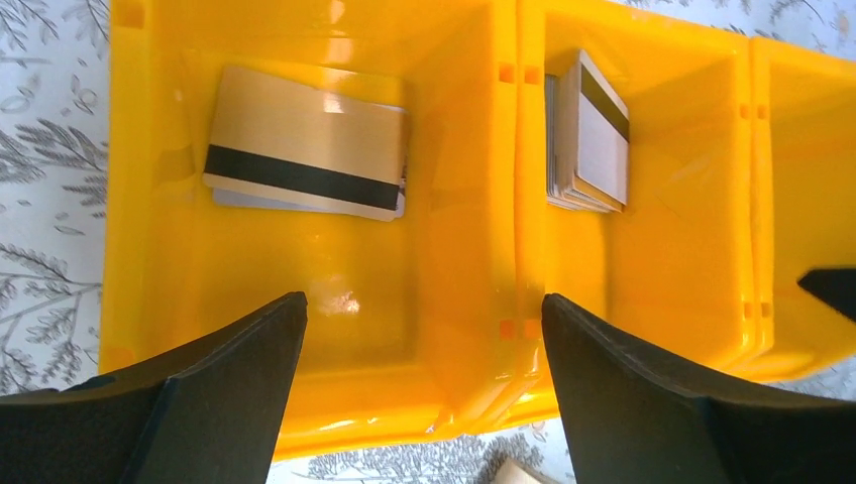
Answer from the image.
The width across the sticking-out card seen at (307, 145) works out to 5.1cm.
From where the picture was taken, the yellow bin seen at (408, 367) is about 19.7cm away.
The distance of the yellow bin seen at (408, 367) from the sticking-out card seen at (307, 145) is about 10.7cm.
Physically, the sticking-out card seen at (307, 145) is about 7.9cm in length.
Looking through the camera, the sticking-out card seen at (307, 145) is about 18.1cm away.
